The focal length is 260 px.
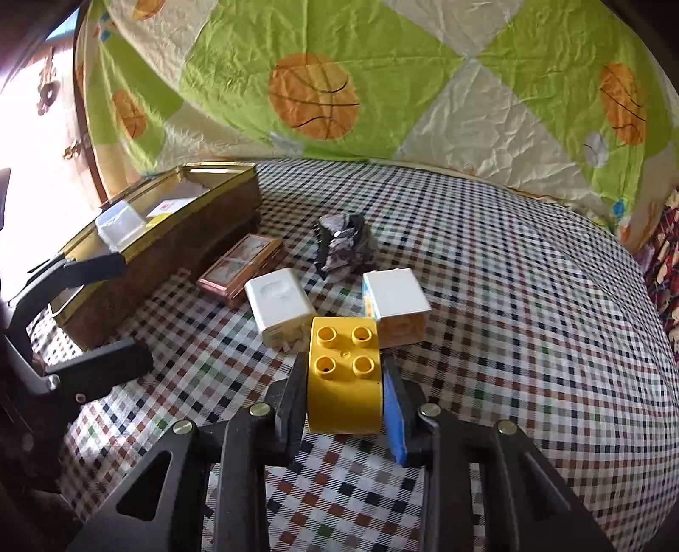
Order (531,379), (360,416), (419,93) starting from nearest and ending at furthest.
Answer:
(360,416) < (531,379) < (419,93)

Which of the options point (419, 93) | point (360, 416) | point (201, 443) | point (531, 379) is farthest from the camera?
point (419, 93)

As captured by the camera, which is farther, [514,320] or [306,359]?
[514,320]

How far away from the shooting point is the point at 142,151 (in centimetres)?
44.1

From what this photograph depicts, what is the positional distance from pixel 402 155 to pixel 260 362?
0.373 metres

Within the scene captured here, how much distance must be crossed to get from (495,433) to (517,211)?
0.346 m

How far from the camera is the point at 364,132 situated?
13.94 inches

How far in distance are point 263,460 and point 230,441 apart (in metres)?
0.011

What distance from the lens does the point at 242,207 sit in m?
0.280

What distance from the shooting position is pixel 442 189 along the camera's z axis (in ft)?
1.106

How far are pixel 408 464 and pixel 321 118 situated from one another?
0.440 m

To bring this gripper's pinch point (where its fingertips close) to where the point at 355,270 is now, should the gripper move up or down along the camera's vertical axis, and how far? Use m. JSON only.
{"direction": "up", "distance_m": 0.054}

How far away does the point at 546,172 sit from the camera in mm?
292

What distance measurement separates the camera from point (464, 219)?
0.278m

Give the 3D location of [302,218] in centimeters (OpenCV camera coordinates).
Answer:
(-4.4, -8.2, 27.8)

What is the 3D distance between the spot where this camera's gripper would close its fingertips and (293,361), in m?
0.039

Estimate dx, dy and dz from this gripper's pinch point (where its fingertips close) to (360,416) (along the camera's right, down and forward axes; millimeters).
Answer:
(6, 14, -32)

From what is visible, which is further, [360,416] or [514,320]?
[514,320]

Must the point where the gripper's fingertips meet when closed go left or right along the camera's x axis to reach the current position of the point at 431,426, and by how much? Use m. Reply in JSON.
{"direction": "right", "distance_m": 0.026}

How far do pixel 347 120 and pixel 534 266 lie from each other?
0.335 metres

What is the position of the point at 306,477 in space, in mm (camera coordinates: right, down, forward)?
(-18, 90, 103)

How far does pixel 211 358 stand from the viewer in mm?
152

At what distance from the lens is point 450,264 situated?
0.216 meters

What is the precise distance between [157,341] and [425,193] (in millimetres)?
345

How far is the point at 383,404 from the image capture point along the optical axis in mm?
97

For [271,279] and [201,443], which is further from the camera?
[271,279]

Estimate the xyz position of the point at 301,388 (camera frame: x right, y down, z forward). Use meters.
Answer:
(-0.016, 0.037, 0.094)
